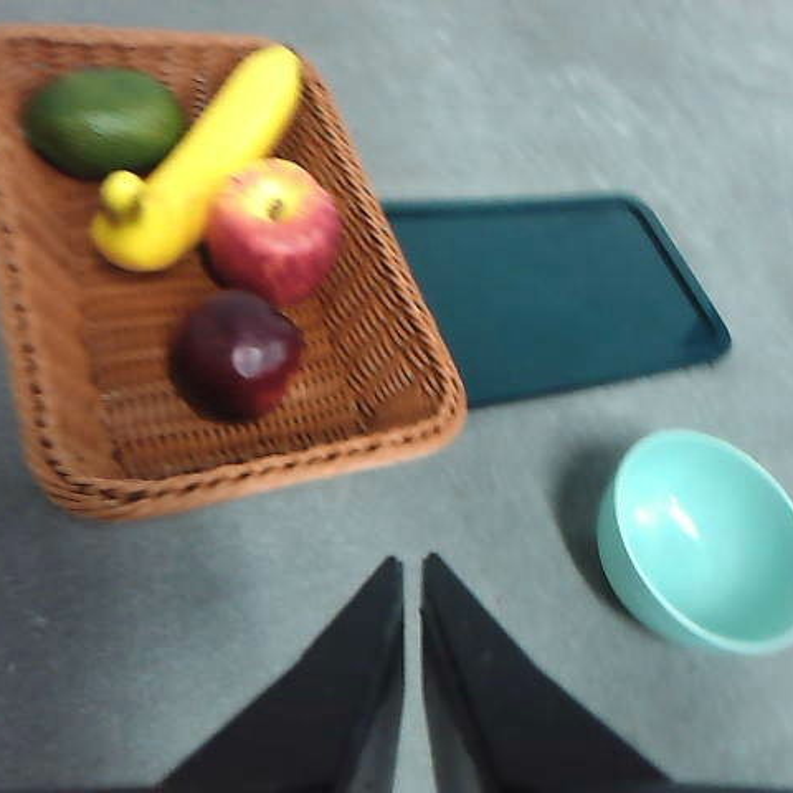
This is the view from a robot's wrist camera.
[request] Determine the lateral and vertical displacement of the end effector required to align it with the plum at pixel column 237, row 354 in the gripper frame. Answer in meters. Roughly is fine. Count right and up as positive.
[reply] [-0.08, -0.03]
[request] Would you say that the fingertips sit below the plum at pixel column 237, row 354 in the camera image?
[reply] yes
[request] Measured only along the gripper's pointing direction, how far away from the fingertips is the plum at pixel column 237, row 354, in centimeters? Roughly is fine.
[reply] 22
